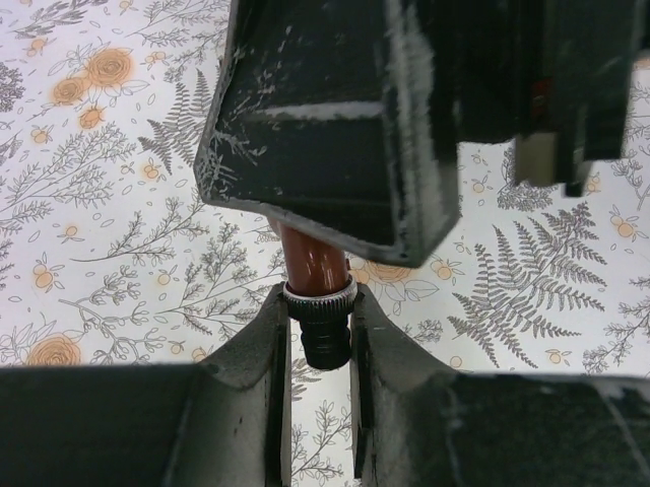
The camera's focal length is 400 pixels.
Find the depth of the spot at (233,240).
[a] 52.1 centimetres
[b] 85.6 centimetres
[c] 140.8 centimetres
[d] 31.7 centimetres
d
please estimate depth for the spot at (131,325)
[a] 178.8 centimetres
[b] 29.6 centimetres
[c] 53.9 centimetres
[d] 98.2 centimetres
b
the depth at the spot at (66,216)?
[a] 32.2 centimetres
[b] 21.9 centimetres
a
What's the camera's distance to the spot at (389,306)?
[a] 47.4 centimetres
[b] 30.1 centimetres
b
Tell me how far into the scene the spot at (58,200) sits, measured from the camera.
[a] 51.3 centimetres
[b] 32.7 centimetres
[c] 20.9 centimetres
b
